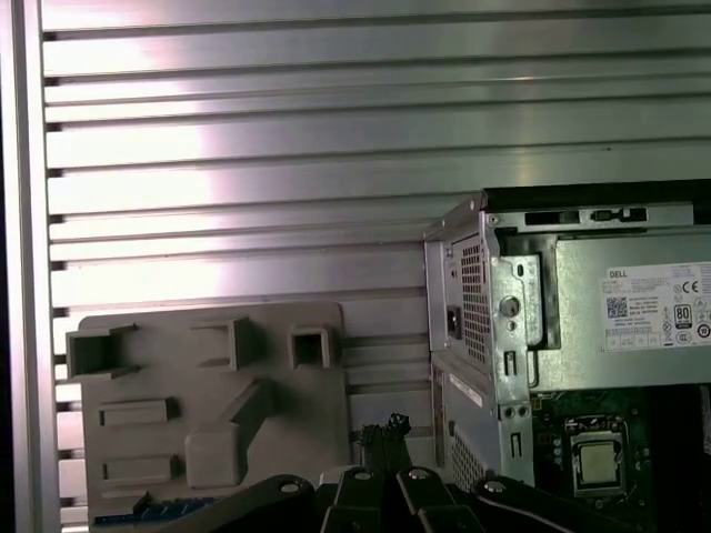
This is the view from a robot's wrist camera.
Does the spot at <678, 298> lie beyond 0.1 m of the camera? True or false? true
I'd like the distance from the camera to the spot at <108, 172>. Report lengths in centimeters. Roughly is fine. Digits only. 38
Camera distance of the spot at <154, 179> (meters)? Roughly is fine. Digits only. 0.38
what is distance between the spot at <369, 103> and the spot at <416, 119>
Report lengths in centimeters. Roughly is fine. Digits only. 4
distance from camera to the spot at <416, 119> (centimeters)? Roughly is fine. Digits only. 38
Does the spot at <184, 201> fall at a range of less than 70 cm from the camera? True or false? true
